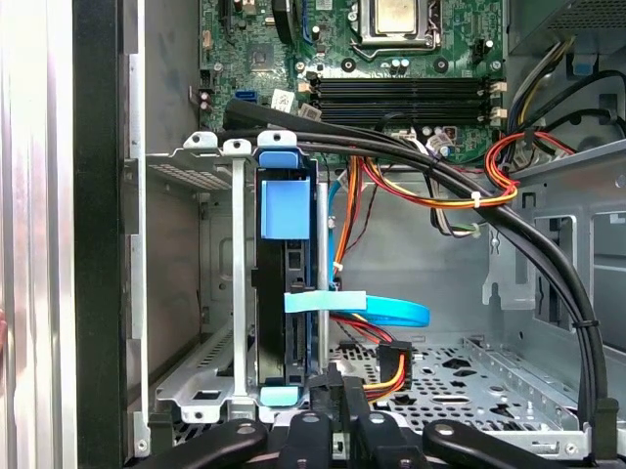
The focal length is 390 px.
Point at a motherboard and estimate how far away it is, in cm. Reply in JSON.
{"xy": [344, 63], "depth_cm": 31.0}
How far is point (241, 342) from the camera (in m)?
0.177
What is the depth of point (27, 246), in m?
0.331
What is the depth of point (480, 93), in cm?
30.4
